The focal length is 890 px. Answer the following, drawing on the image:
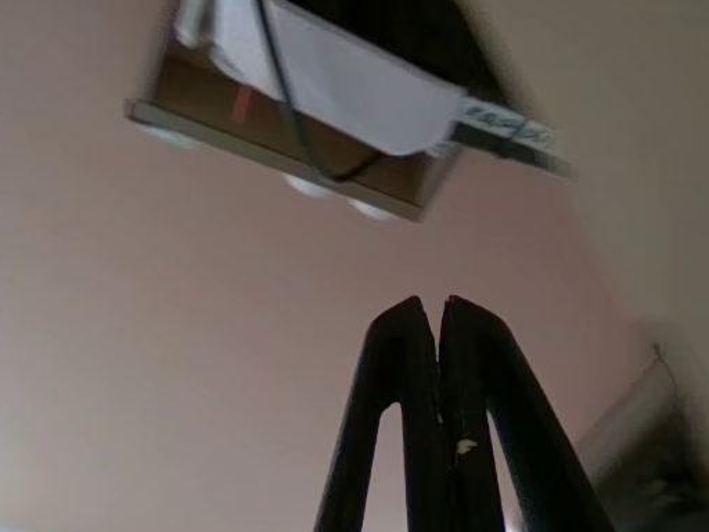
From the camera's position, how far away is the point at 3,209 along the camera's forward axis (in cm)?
143.2

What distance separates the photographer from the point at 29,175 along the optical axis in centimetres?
140.7

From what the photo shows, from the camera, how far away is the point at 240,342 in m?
1.63

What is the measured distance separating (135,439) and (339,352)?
1.469ft

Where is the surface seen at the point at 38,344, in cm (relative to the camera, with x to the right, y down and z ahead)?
(-56.3, 14.1, 158.1)

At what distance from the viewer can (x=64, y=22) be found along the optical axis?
1283 mm

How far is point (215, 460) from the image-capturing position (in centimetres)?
177.8

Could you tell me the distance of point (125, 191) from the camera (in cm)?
143.9

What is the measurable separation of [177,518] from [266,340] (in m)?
0.52

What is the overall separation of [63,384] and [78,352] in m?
0.08

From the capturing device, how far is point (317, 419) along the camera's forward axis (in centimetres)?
174.7

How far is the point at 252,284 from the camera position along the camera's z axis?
1.56 meters

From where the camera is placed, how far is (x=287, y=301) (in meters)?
1.58

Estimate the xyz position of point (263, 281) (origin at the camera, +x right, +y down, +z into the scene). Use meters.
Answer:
(-0.158, 0.031, 1.558)

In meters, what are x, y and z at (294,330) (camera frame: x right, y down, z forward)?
(-0.110, 0.120, 1.623)
